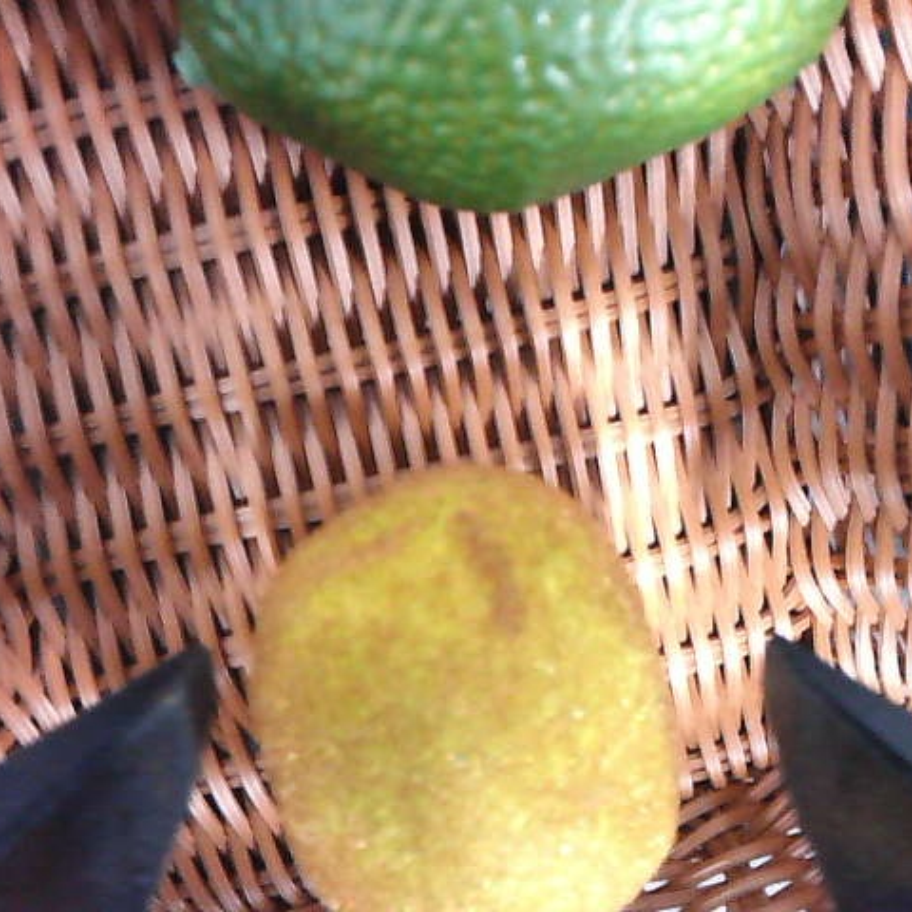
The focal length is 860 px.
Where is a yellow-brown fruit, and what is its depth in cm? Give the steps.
Location: (462, 698)
Edge pixels: (249, 687), (665, 687)
Span in the image = 665 − 249 = 416 px
Real span ≈ 5.3 cm
Depth = focal length × real span / span in the image = 860 × 5.3 / 416 = 11.0 cm
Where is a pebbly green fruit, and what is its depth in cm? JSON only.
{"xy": [506, 86], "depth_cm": 9.1}
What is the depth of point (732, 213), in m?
0.139
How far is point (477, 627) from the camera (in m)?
0.102
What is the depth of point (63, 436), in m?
0.137
